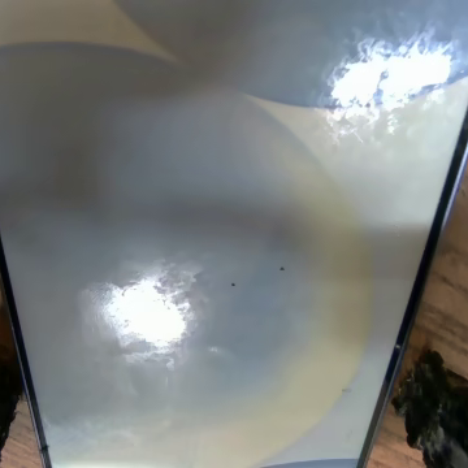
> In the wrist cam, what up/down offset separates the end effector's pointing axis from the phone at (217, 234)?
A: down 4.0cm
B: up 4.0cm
B
